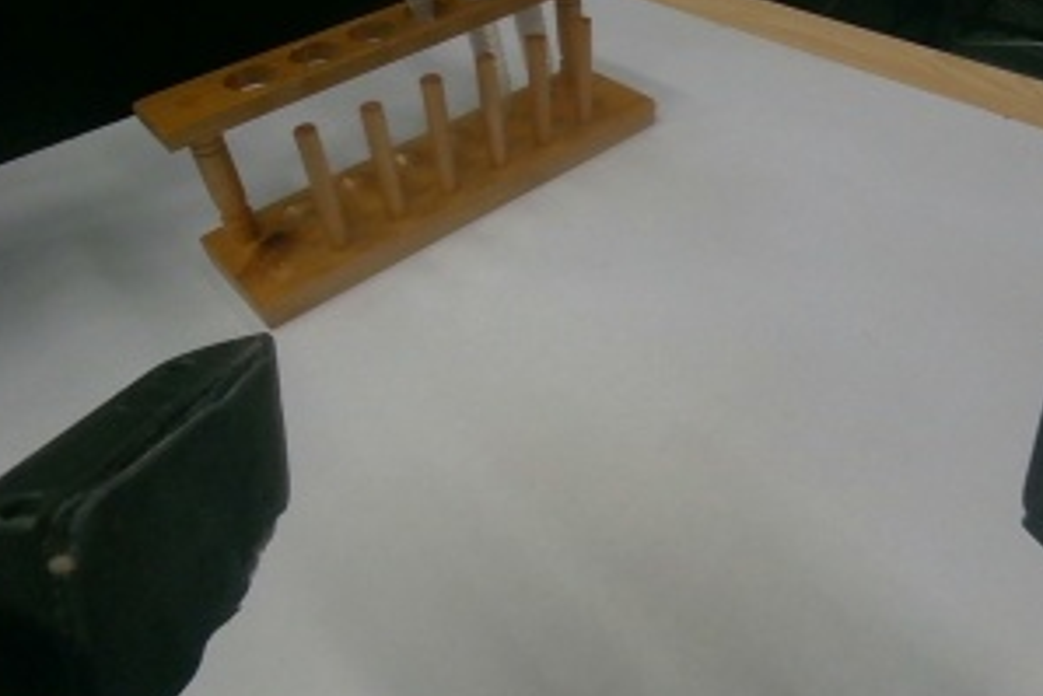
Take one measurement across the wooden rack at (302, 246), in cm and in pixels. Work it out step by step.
Real size ~ 19.9 cm
Edges: (218, 208), (589, 63)
Size in pixels = sqrt((589 - 218)**2 + (208 - 63)**2) = 398 px
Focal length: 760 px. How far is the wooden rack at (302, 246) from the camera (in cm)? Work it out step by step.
Distance = focal length * real size / size in pixels = 760 * 19.9 / 398 = 38.0 cm
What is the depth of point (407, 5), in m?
0.347
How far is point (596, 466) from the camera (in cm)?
26.9
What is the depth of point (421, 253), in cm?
36.1
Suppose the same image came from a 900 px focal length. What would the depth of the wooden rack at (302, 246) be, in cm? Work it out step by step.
Distance = focal length * real size / size in pixels = 900 * 19.9 / 398 = 45.0 cm
